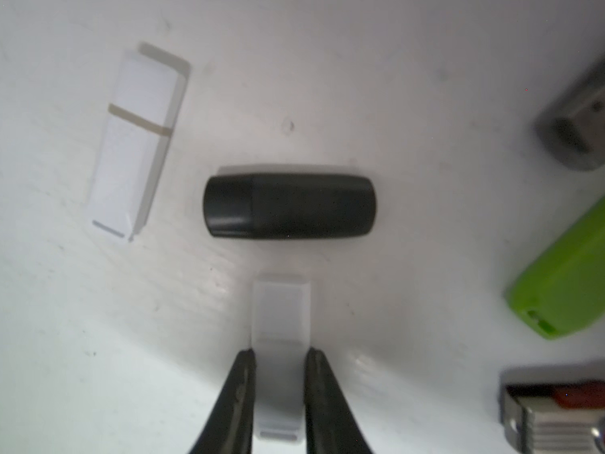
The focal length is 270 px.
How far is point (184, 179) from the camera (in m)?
0.085
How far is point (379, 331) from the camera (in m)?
0.090
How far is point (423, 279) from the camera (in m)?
0.085
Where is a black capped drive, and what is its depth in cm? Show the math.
Location: (288, 200)
Endpoints: (202, 205), (376, 205)
Size in the image = 376 - 202 = 174 px
Physical size ≈ 5.2 cm
Depth = focal length * physical size / size in the image = 270 * 5.2 / 174 = 8.1 cm
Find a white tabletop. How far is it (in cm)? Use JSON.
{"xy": [12, 305], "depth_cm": 9.9}
